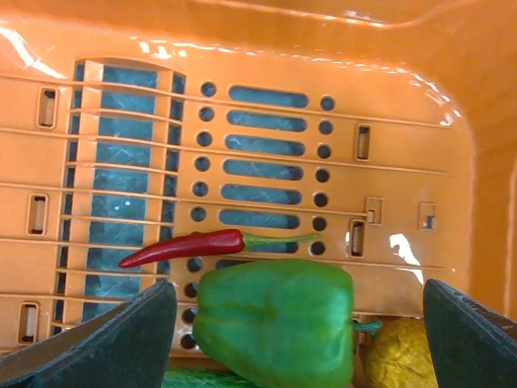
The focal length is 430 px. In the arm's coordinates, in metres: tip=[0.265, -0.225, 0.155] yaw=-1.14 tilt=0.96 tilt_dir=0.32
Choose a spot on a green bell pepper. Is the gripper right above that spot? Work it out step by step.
Green bell pepper: pixel (274, 326)
Spot straight below the gripper: (281, 285)
Gap right in the picture ≈ -0.004 m
Gap up in the picture ≈ -0.020 m
Picture right, in the arm's axes = (cos(yaw), sin(yaw)) = (cos(-1.14), sin(-1.14)) = (0.418, -0.909)
Picture up, in the arm's axes = (-sin(yaw), cos(yaw)) = (0.909, 0.418)
Move = gap right · picture right + gap up · picture up = -0.004 · (0.418, -0.909) + (-0.020) · (0.909, 0.418) = (-0.020, -0.005) m
Target = tip + move = (0.265, -0.225) + (-0.020, -0.005) = (0.245, -0.230) m
Distance to move = √((-0.020)² + (-0.005)²) = 0.021 m
Lined up (within 0.02 m)? 0.021 ≥ 0.02, so no
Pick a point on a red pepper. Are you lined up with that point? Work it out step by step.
Red pepper: pixel (219, 242)
Spot straight below the gripper: (281, 285)
Gap right in the picture ≈ -0.032 m
Gap up in the picture ≈ 0.024 m
Picture right, in the arm's axes = (cos(yaw), sin(yaw)) = (cos(-1.14), sin(-1.14)) = (0.418, -0.909)
Picture up, in the arm's axes = (-sin(yaw), cos(yaw)) = (0.909, 0.418)
Move = gap right · picture right + gap up · picture up = -0.032 · (0.418, -0.909) + 0.024 · (0.909, 0.418) = (0.008, 0.039) m
Target = tip + move = (0.265, -0.225) + (0.008, 0.039) = (0.273, -0.186) m
Distance to move = √(0.008² + 0.039²) = 0.040 m
Lined up (within 0.02 m)? 0.040 ≥ 0.02, so no
